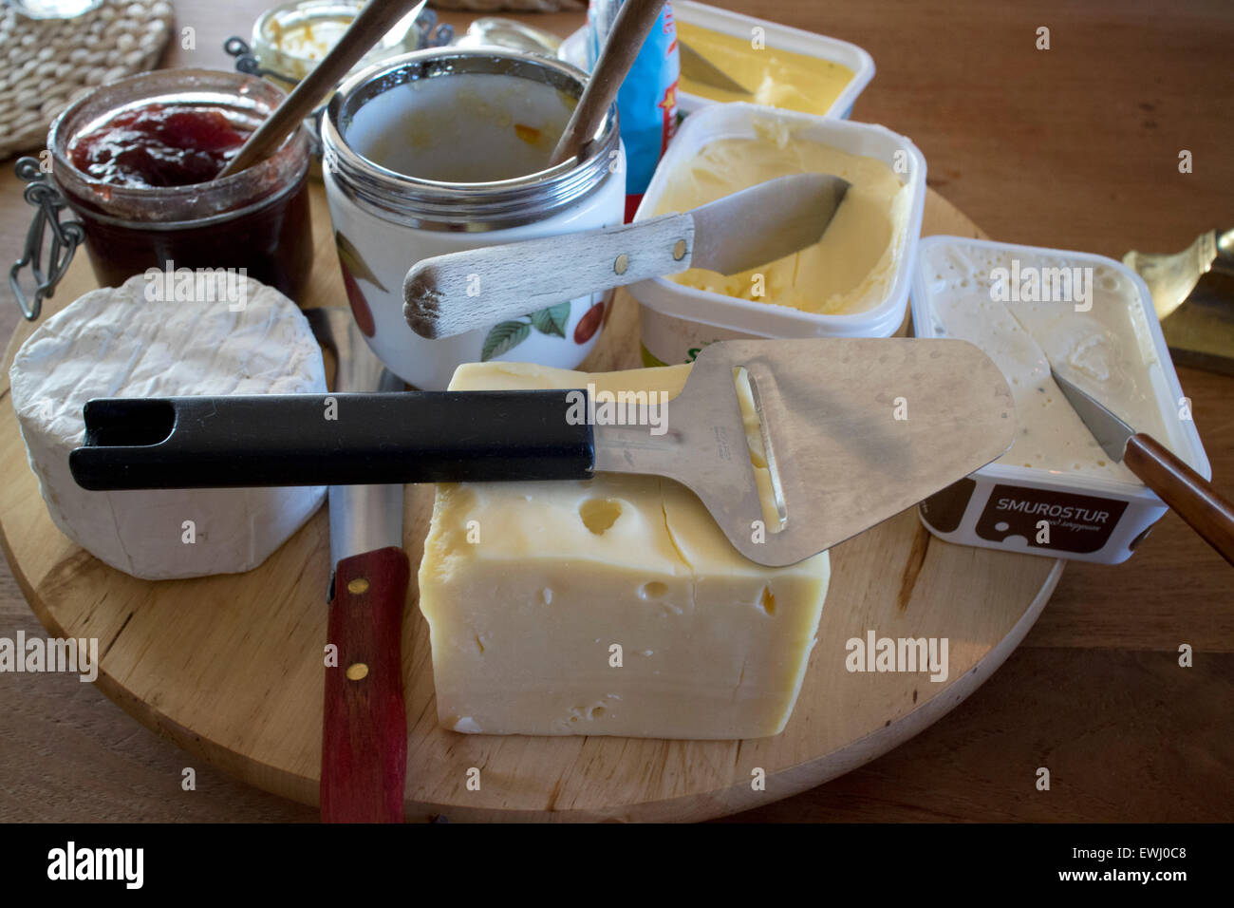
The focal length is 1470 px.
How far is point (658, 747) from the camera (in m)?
0.399
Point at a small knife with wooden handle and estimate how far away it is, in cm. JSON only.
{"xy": [364, 614], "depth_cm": 40.2}
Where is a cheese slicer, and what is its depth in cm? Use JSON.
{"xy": [699, 443], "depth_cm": 37.6}
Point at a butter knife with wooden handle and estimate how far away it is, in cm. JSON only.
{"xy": [621, 255], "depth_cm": 42.6}
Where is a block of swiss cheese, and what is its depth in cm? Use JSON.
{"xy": [605, 600], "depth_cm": 36.7}
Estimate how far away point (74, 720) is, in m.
0.419
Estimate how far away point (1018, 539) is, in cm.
44.5
